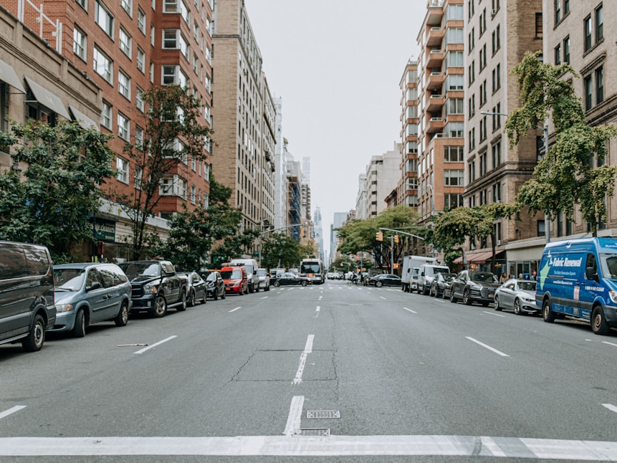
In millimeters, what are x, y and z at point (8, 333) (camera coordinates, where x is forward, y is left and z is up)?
(10427, 5372, -1827)

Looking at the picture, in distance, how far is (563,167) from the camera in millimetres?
22269

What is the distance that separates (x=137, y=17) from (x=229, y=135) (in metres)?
29.8

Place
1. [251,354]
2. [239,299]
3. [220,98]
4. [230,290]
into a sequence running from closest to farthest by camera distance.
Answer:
[251,354]
[239,299]
[230,290]
[220,98]

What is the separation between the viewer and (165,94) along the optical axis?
27.7 m

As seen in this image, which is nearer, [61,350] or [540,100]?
[61,350]

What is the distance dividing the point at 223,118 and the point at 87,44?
3812 centimetres

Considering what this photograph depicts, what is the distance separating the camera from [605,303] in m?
15.5

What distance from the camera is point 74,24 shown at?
27.3 meters

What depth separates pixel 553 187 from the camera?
23.1 metres

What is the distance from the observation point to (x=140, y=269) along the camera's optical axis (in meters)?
21.0

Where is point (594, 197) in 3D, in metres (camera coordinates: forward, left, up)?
(22.05, -10.96, 1.30)

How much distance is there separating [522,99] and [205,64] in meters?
33.8

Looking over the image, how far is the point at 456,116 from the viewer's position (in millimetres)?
69114

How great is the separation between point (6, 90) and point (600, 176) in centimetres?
2193

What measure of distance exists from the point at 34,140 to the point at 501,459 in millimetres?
17517

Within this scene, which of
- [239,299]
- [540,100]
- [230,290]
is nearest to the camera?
[540,100]

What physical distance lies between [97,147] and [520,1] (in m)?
40.1

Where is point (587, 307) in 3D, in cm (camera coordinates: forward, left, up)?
(1650, -800, -219)

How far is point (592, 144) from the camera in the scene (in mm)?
21836

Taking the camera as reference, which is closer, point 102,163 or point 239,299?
point 102,163

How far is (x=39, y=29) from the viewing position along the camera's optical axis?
25.5 meters
